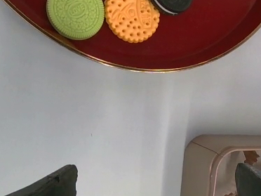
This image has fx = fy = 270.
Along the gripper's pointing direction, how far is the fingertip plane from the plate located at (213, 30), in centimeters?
16.5 centimeters
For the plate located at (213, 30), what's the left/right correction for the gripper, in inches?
2.2 inches to the right
